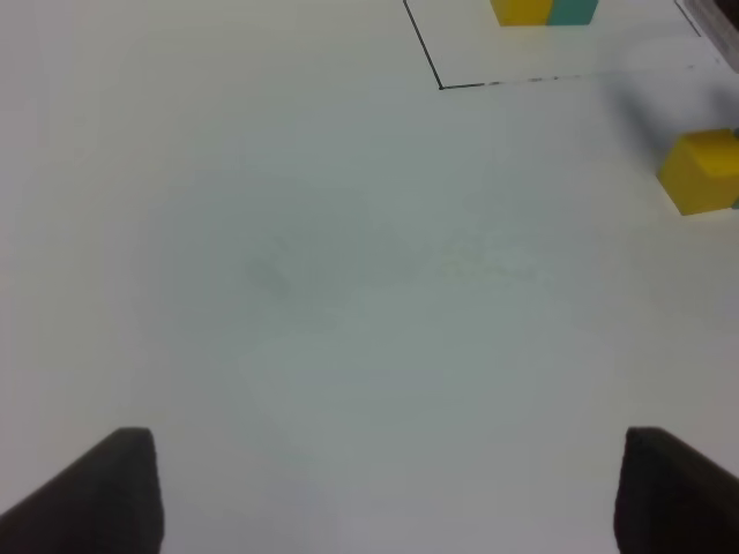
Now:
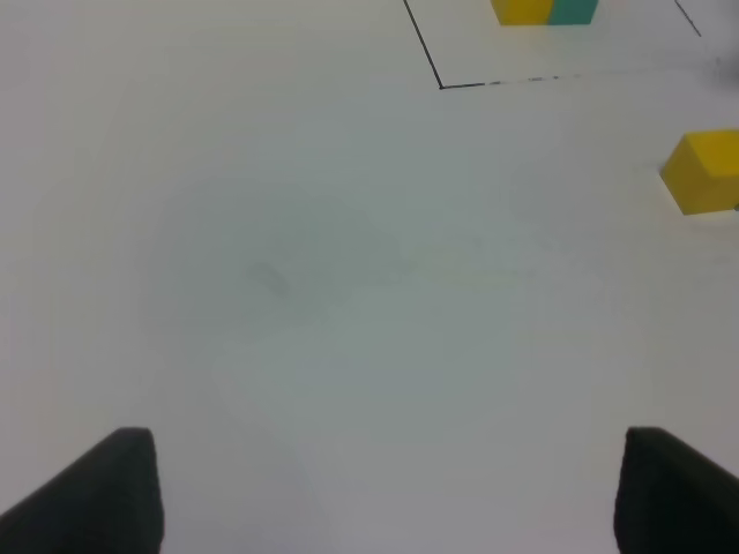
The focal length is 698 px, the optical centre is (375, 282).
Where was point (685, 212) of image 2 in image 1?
[683, 213]
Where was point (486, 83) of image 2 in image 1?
[486, 84]
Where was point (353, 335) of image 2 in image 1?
[352, 334]
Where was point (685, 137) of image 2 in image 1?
[681, 139]
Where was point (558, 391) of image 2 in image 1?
[555, 391]
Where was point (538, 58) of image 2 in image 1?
[537, 58]
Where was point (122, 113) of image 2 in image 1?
[123, 113]
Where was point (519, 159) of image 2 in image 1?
[517, 160]
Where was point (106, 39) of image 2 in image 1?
[107, 39]
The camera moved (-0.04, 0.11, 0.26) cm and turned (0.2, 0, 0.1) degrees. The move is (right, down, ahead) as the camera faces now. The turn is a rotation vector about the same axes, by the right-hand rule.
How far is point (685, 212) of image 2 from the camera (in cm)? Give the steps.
Match in image 1: (683, 213)
Lens distortion: small
Without the rotation = (683, 213) rotated by (-0.2, 0, -0.1) degrees = (683, 215)
Shift in y = 215 − 212 = 3 px, too small to triangulate
Depth ≈ 46.2 cm
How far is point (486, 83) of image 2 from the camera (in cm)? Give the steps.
Match in image 1: (486, 84)
Lens distortion: small
Without the rotation = (486, 84) rotated by (-0.2, 0, -0.1) degrees = (486, 86)
Shift in y = 86 − 83 = 3 px, too small to triangulate
Depth ≈ 51.9 cm
